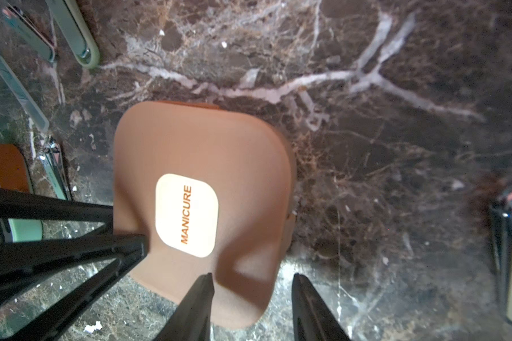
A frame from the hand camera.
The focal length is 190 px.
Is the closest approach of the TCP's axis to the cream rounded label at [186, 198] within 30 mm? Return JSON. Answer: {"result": false}
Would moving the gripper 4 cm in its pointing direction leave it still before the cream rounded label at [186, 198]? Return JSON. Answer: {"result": false}
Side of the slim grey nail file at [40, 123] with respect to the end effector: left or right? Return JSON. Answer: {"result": "left"}
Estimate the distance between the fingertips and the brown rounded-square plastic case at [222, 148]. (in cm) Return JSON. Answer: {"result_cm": 6.4}
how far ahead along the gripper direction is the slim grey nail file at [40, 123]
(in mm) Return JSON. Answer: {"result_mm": 116}
